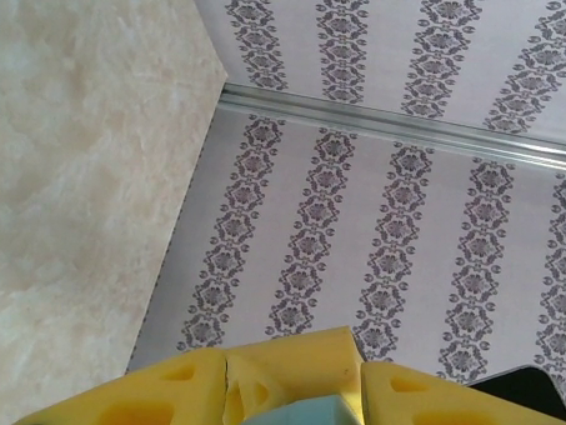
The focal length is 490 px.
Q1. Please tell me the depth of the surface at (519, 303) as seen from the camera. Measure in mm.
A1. about 746 mm

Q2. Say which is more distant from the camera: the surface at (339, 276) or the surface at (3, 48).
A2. the surface at (339, 276)

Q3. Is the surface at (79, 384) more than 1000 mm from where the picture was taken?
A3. no

